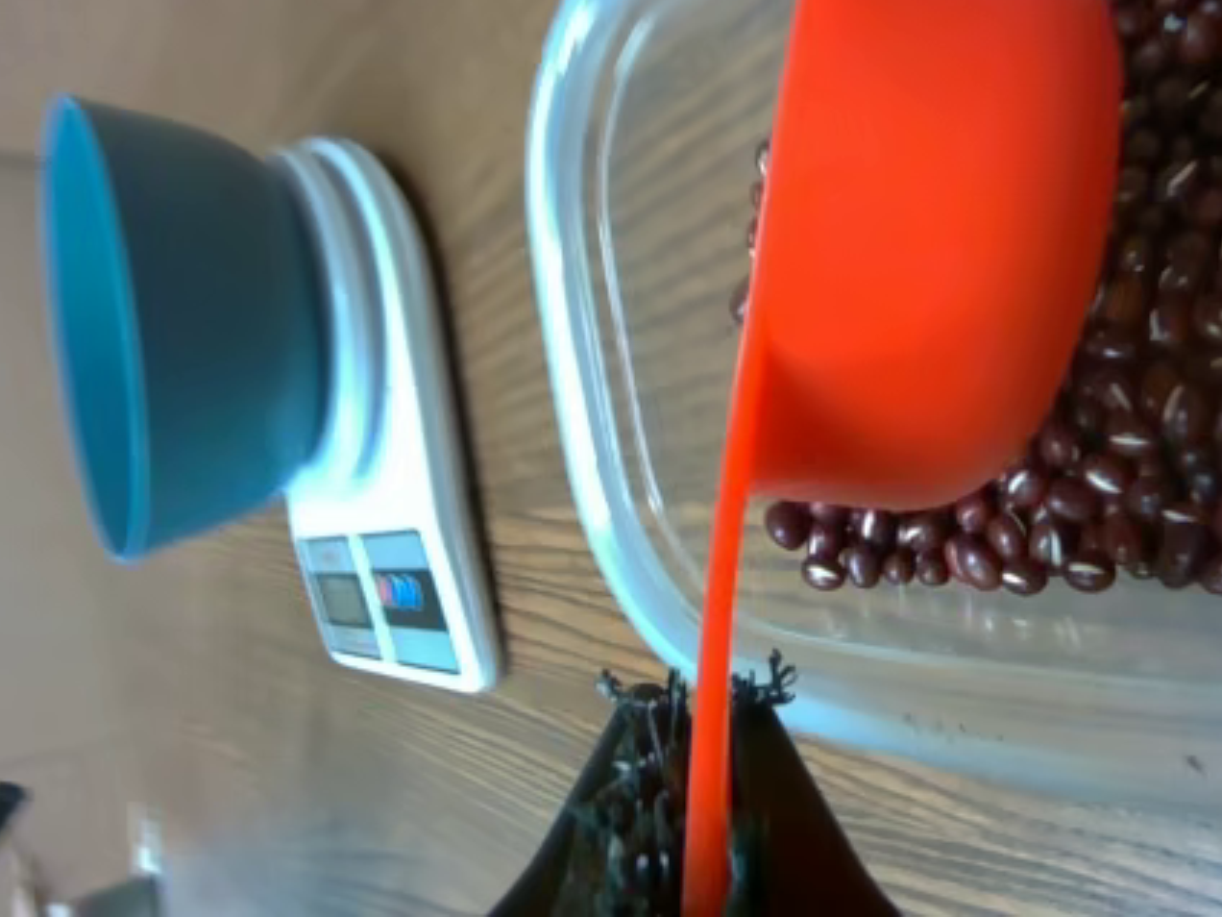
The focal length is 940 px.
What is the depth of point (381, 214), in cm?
33.4
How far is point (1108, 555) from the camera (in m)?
0.12
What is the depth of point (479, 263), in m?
0.33
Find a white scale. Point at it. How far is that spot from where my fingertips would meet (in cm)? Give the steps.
Where the fingertips would meet: pixel (717, 737), depth: about 9.5 cm
White scale: pixel (384, 514), depth: about 35.4 cm
Ahead = object depth - fingertip depth = 35.4 - 9.5 = 25.9 cm
Right of the fingertips: about -12.6 cm
Down from the fingertips: about 1.1 cm
Distance = sqrt(ahead^2 + right^2 + down^2) = sqrt(25.9^2 + (-12.6)^2 + 1.1^2) = 28.8 cm
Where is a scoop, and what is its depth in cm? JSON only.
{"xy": [940, 177], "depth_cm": 9.2}
